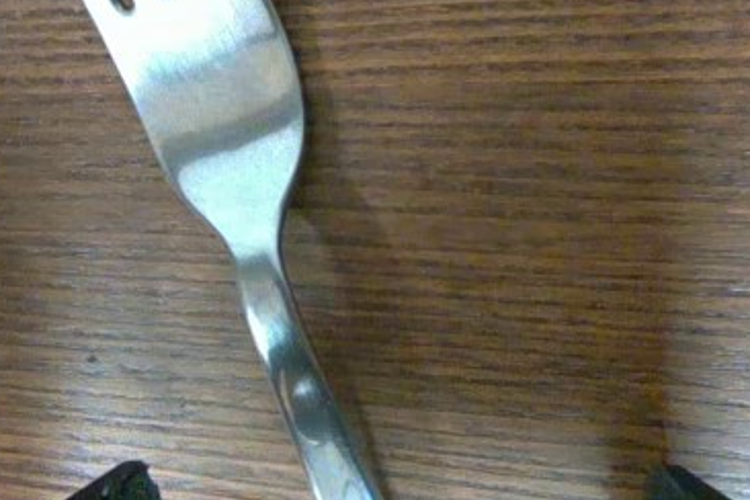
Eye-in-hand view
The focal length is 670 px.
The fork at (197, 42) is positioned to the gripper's left.
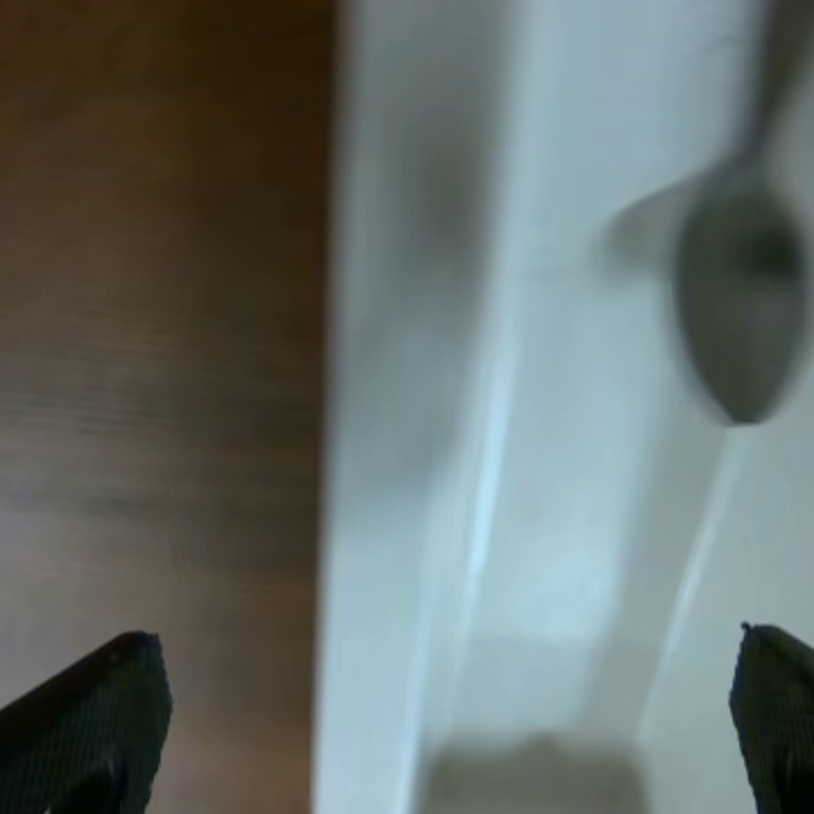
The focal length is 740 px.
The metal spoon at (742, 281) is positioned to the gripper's right.
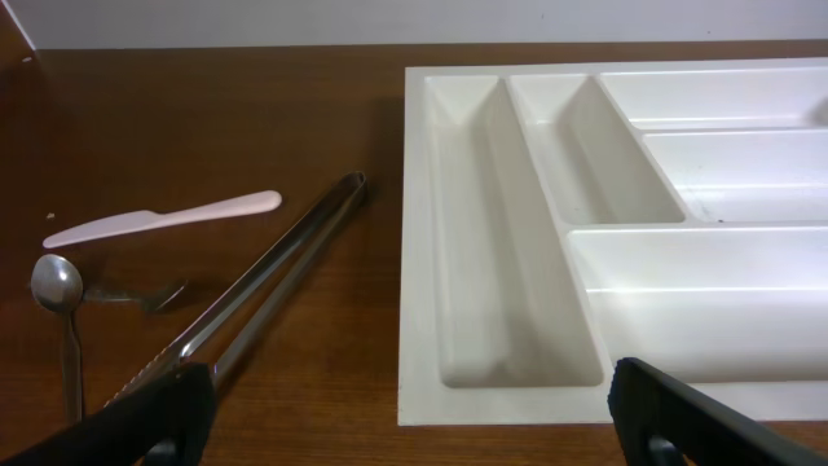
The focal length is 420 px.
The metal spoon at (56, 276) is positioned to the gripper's left.
